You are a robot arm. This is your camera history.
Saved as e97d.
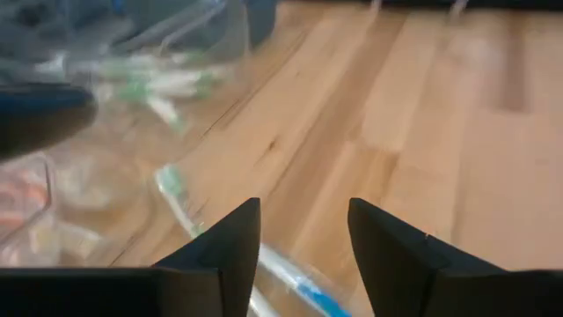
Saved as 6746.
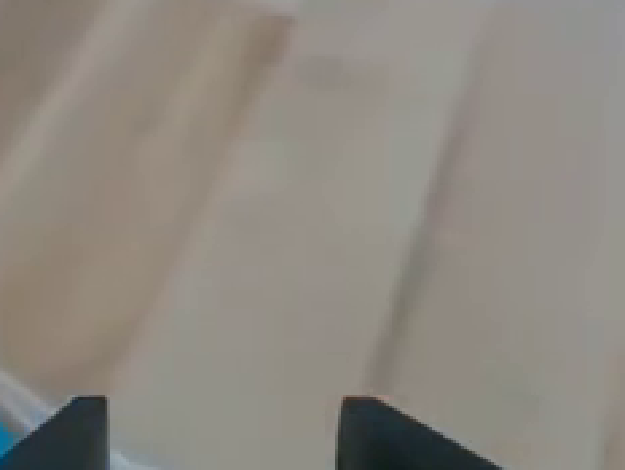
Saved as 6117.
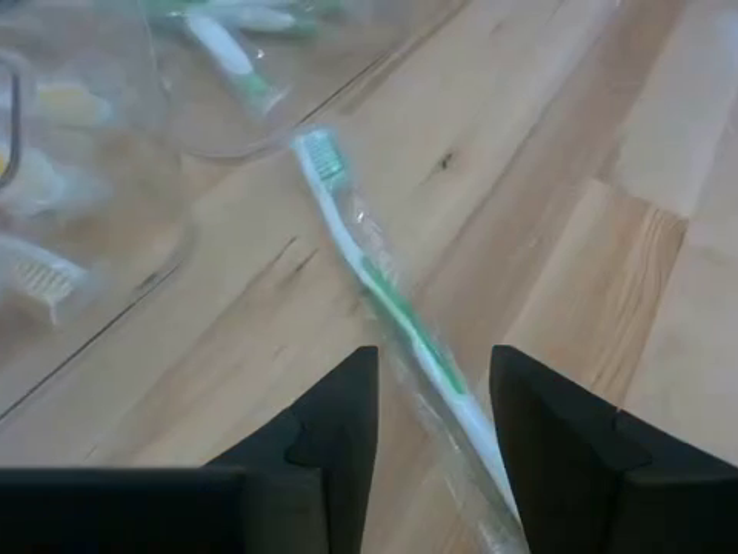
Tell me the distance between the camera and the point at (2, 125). About 23.7 cm from the camera.
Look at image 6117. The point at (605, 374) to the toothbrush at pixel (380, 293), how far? Straight line: 8.4 cm.
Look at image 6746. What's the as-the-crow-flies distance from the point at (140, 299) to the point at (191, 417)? Best guess: 2.8 cm.
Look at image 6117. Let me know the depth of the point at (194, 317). The point at (194, 317) sits about 18.2 cm away.
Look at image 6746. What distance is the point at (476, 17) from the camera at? Depth: 24.0 cm.
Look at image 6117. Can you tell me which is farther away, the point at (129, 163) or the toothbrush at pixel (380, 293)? Farther: the point at (129, 163)
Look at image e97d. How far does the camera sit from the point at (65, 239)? I'd say 21.5 cm.
